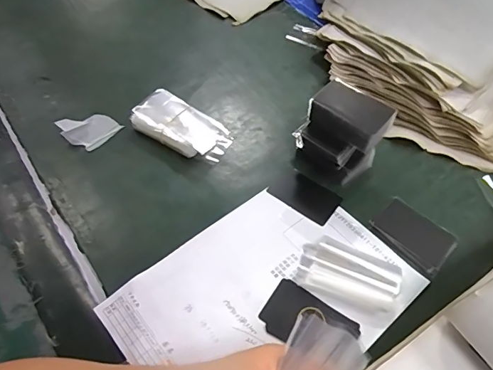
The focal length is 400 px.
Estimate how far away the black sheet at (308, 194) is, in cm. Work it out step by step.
Edge pixels: (277, 178), (333, 213)
True size ≈ 8.4 cm
Size in the image = sqrt((333 - 277)^2 + (213 - 178)^2) = 66 px
Depth = focal length * true size / size in the image = 400 * 8.4 / 66 = 50.9 cm
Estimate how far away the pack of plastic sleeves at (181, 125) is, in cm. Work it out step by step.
Edge pixels: (139, 104), (223, 155)
True size ≈ 13.3 cm
Size in the image = sqrt((223 - 139)^2 + (155 - 104)^2) = 98 px
Depth = focal length * true size / size in the image = 400 * 13.3 / 98 = 54.3 cm
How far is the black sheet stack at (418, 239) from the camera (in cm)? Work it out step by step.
Edge pixels: (378, 213), (445, 260)
True size ≈ 10.0 cm
Size in the image = sqrt((445 - 378)^2 + (260 - 213)^2) = 82 px
Depth = focal length * true size / size in the image = 400 * 10.0 / 82 = 48.8 cm
